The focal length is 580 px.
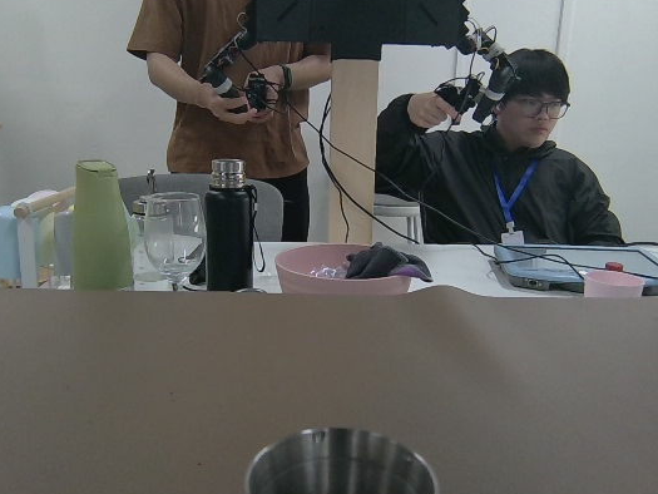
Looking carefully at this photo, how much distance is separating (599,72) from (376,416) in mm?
2600

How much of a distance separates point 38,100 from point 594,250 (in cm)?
223.6

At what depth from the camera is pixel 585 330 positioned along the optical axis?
56.4 centimetres

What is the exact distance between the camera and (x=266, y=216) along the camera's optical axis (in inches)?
54.25

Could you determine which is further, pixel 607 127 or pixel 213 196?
pixel 607 127

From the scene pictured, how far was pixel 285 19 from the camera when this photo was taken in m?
1.155

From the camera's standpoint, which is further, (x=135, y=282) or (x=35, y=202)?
(x=135, y=282)

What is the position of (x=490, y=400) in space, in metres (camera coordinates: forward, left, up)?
(0.426, -0.118, -0.112)

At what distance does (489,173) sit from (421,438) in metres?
1.284

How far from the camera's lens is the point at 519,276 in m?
1.037

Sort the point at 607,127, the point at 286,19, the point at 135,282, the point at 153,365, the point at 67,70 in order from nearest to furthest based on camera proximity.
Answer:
the point at 153,365
the point at 135,282
the point at 286,19
the point at 67,70
the point at 607,127

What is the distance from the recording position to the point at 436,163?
153.3cm

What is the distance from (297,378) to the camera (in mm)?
450

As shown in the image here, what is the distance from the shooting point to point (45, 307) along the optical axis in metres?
0.582

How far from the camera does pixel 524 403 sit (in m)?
0.424

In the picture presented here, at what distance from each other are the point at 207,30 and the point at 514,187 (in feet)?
2.980

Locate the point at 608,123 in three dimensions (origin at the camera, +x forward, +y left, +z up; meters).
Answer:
(2.613, -1.238, 0.547)

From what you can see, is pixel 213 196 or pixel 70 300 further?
pixel 213 196

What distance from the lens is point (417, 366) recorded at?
47.6 cm

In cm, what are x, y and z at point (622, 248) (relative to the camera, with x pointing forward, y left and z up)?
(120.5, -60.1, -0.4)

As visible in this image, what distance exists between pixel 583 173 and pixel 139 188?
3.857ft

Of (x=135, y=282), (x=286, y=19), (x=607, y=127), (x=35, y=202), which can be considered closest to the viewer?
(x=35, y=202)

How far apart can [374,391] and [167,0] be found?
139.8cm
